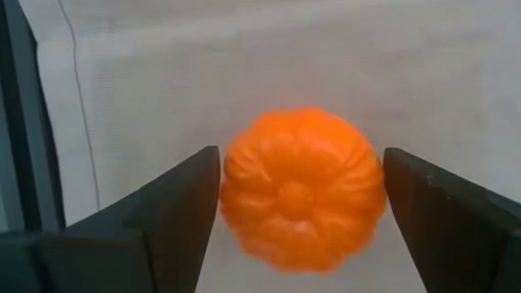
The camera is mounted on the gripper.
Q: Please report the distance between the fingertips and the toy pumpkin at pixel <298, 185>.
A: 1.5 centimetres.
